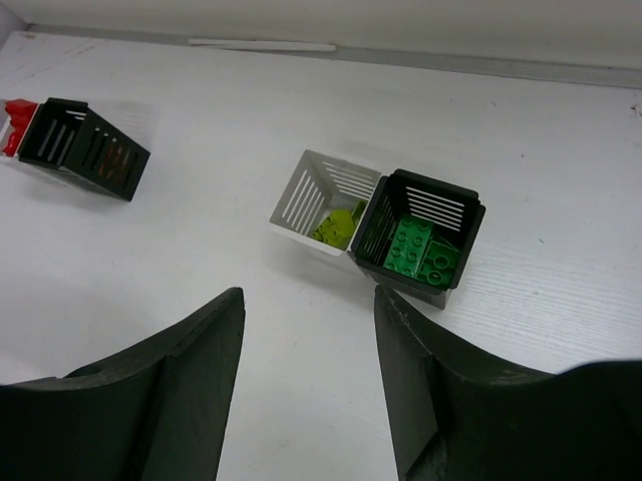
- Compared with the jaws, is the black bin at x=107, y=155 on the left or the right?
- left
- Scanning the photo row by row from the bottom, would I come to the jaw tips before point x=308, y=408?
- no
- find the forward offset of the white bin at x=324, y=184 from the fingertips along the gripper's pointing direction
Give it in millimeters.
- 231 millimeters
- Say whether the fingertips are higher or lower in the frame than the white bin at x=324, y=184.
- lower
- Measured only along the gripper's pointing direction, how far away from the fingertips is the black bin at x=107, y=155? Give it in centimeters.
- 31.1 centimeters
